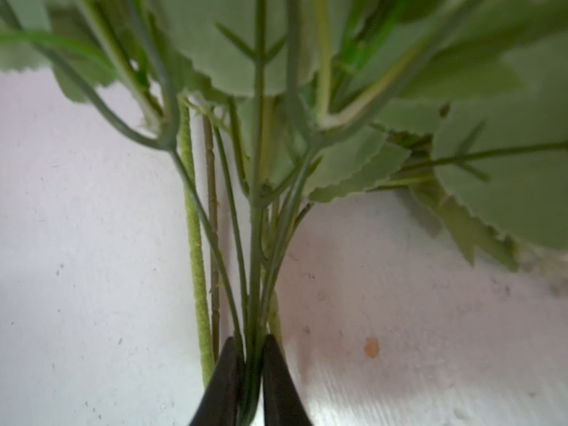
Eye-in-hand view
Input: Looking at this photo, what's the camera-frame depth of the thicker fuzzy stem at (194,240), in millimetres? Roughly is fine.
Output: about 124 millimeters
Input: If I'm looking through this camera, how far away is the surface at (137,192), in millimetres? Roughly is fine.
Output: about 134 millimeters
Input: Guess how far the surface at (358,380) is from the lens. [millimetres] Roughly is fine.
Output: about 109 millimeters
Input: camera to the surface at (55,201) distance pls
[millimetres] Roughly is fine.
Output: about 145 millimeters
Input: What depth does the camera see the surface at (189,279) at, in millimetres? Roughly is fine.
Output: about 125 millimeters
